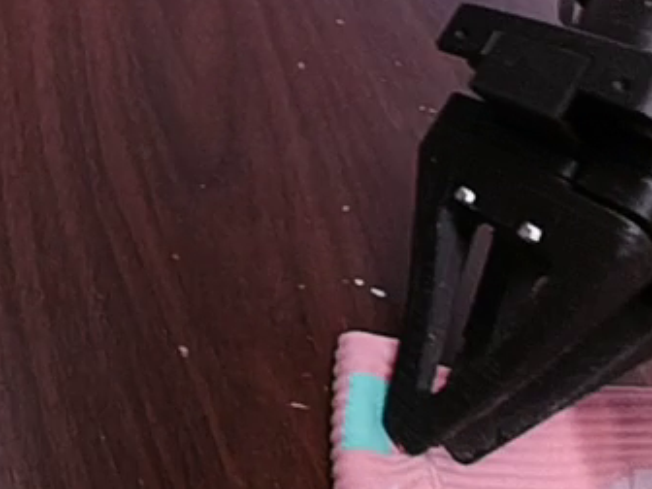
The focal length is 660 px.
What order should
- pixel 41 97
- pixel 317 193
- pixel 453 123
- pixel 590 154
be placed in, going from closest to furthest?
pixel 590 154
pixel 453 123
pixel 41 97
pixel 317 193

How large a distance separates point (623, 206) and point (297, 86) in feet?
0.498

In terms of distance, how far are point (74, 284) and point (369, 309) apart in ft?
0.292

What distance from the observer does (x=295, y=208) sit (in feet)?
0.689

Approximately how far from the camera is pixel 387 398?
165 millimetres

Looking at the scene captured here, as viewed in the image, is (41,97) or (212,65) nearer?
(41,97)

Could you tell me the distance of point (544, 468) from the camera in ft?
0.625

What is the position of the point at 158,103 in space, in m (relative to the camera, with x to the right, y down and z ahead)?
(-0.054, -0.046, 0.206)

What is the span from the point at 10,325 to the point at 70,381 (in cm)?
2.0

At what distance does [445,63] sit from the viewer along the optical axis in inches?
12.42

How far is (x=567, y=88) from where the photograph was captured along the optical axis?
0.408 ft

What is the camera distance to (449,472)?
0.558 ft

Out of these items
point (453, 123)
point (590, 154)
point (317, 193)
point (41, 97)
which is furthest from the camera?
point (317, 193)

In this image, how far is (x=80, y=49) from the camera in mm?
203

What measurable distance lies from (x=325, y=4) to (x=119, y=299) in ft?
0.618

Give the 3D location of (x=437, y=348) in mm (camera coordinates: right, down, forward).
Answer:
(28, 26, 161)

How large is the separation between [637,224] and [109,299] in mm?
125

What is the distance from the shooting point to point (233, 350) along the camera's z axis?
17.1 cm

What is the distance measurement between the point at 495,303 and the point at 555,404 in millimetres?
35

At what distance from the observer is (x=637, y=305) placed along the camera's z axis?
157 millimetres

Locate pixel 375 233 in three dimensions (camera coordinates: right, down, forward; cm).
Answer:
(1.7, -0.4, 22.1)

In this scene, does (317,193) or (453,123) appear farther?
(317,193)

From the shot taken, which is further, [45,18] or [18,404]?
[45,18]
